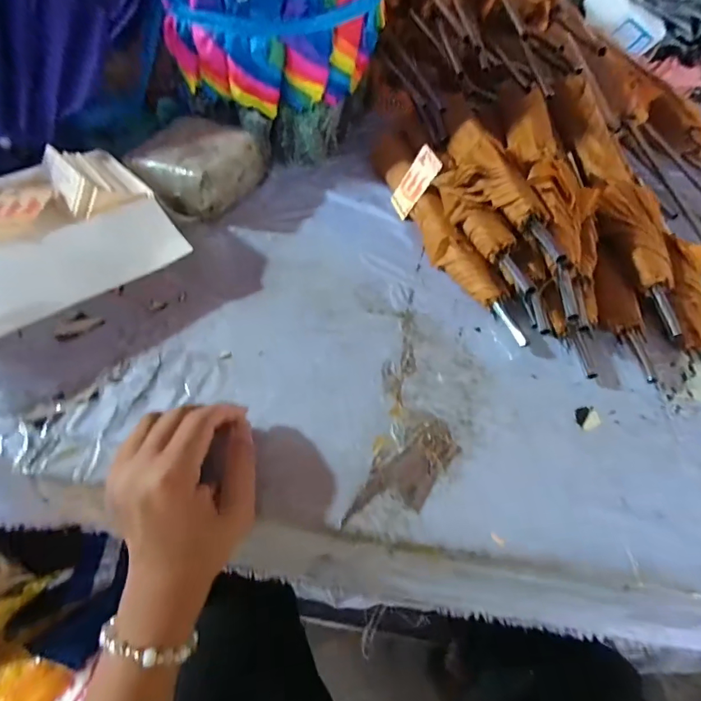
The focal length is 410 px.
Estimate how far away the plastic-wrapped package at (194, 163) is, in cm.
47.6
